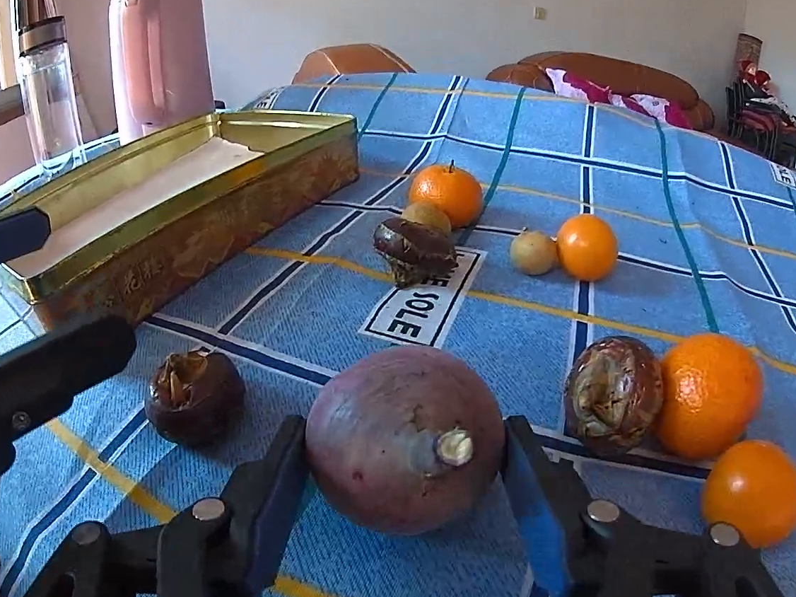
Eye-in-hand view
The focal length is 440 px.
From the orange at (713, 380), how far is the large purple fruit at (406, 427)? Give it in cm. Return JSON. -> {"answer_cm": 10.2}
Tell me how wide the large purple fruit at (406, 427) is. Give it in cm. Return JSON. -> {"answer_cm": 4.8}
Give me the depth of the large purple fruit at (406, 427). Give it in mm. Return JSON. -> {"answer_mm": 91}
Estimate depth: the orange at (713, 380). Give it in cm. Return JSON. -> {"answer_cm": 11.3}
